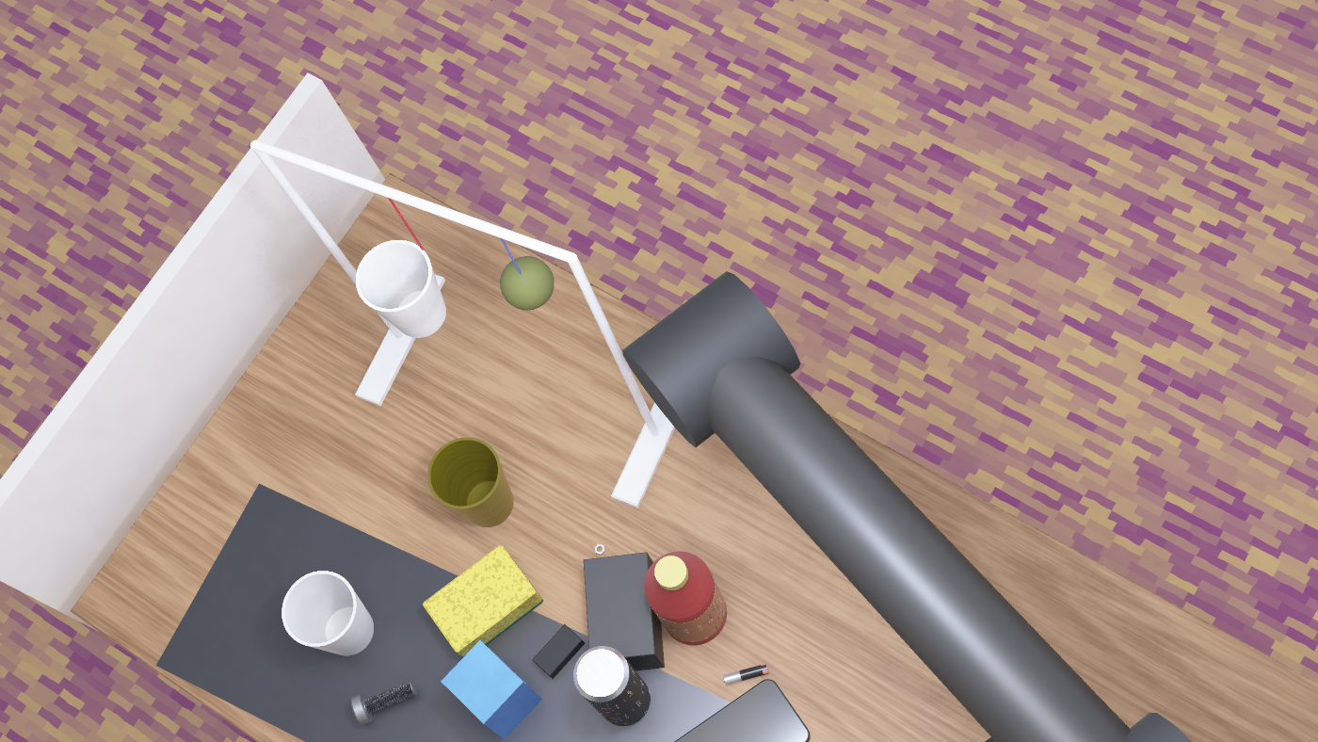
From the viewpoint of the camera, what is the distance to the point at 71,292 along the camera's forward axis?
312.3cm

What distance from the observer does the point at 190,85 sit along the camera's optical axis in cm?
324.0

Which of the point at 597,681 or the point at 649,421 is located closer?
the point at 597,681

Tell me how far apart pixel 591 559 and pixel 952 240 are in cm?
128.4

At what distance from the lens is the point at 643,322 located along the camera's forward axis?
1.961 m

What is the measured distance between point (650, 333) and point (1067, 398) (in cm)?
145.7

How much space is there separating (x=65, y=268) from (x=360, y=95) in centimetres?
59.1

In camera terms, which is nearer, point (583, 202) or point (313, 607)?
point (313, 607)

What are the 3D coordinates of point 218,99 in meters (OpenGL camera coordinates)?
(-0.782, 0.482, -3.219)

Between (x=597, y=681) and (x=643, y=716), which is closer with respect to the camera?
(x=597, y=681)

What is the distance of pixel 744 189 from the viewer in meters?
2.994

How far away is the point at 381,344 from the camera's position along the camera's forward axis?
6.520ft

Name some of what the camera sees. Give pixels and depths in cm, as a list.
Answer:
- ball [527,283]: 159.2 cm

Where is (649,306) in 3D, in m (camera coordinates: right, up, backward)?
(-0.016, 0.105, -2.944)

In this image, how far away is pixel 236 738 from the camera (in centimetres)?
278.9

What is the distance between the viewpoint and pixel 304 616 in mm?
1843

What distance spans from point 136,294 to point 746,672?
1689 mm

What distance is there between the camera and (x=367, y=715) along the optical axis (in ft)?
6.006
